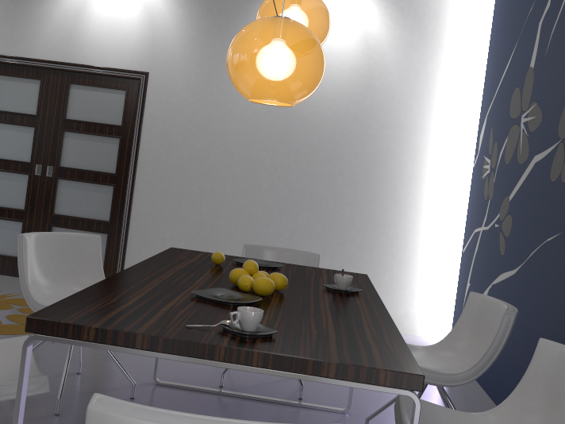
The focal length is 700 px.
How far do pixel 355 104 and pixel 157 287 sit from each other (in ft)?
13.2

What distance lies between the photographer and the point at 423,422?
2.53m

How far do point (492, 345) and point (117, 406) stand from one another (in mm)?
2273

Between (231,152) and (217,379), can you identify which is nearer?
(217,379)

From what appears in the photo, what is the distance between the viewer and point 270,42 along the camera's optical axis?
2359mm

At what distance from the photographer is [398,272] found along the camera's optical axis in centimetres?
641

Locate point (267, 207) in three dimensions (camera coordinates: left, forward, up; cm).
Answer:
(14, 643, 4)

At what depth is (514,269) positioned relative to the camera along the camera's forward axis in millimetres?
4521

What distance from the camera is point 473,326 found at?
11.8ft

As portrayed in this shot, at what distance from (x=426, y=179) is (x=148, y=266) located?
372 cm

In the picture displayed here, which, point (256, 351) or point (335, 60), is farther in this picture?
point (335, 60)

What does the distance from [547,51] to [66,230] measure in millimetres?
4429

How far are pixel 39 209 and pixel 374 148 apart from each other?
317cm

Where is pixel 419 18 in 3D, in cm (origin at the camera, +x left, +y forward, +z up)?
(-123, 630, 174)

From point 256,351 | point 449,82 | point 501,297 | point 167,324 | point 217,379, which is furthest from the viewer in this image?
point 449,82

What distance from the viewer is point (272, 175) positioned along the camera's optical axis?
642 cm

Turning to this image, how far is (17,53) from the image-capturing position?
21.2 ft

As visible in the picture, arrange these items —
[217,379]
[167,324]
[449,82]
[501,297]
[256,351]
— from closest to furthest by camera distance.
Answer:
1. [256,351]
2. [167,324]
3. [217,379]
4. [501,297]
5. [449,82]

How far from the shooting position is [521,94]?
15.8 feet

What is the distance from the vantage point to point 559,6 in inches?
167

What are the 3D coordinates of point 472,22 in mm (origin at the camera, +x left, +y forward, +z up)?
(-1697, 6277, 1692)

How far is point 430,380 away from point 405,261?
3.23 metres

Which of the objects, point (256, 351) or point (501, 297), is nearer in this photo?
point (256, 351)
